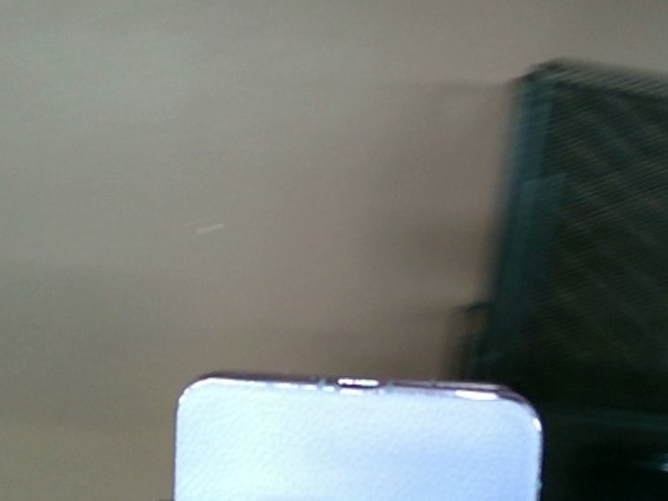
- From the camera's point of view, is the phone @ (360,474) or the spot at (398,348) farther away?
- the spot at (398,348)
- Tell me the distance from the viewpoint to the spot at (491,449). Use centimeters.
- 12.6 centimeters
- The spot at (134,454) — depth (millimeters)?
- 425 millimeters
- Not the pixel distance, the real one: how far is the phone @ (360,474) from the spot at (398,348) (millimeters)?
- 269 millimeters
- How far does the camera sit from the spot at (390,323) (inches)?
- 15.5 inches
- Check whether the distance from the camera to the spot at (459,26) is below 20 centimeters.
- no
